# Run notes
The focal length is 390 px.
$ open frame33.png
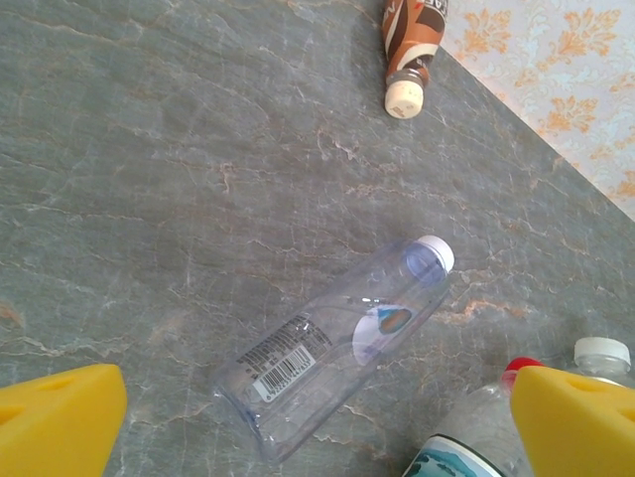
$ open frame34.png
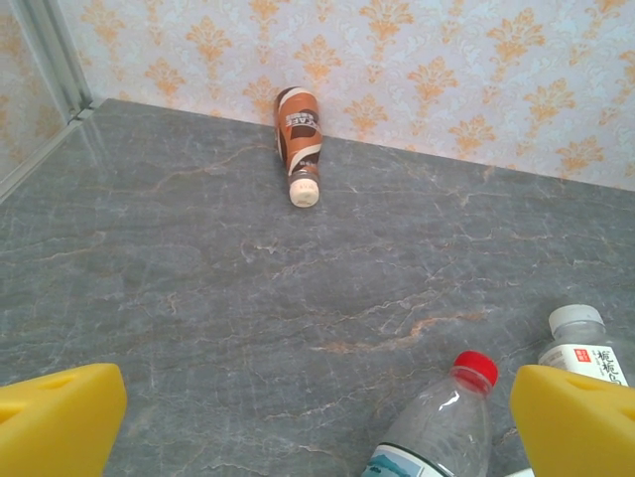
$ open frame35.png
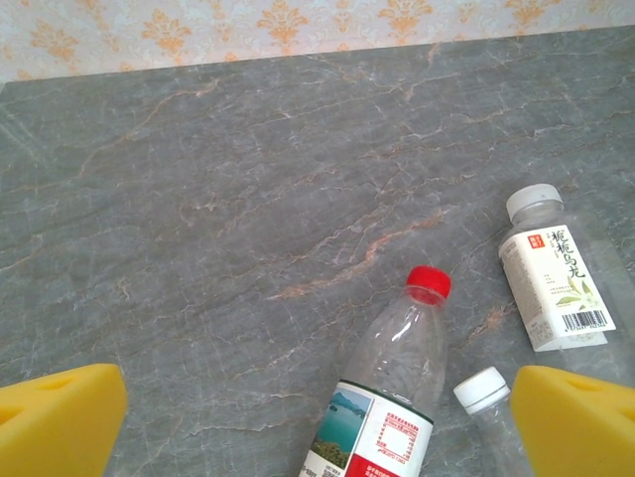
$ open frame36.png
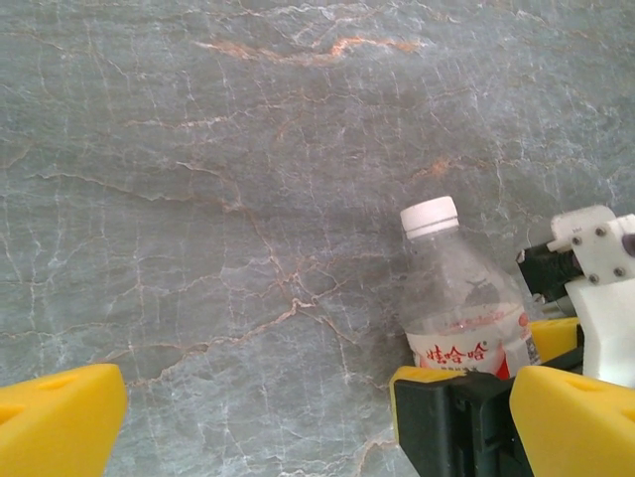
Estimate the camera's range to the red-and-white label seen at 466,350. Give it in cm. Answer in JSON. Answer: {"value_cm": 19.9}
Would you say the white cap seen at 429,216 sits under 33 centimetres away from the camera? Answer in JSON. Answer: {"value": true}
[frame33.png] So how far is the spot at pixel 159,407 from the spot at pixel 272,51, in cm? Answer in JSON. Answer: {"value_cm": 26.7}
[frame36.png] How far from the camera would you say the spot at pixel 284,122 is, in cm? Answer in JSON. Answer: {"value_cm": 24.7}
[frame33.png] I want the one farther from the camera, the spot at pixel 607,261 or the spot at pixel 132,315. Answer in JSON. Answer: {"value": "spot at pixel 607,261"}
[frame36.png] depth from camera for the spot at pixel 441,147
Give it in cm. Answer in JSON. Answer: {"value_cm": 29.5}
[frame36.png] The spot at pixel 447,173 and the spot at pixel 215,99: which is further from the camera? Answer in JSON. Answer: {"value": "spot at pixel 447,173"}
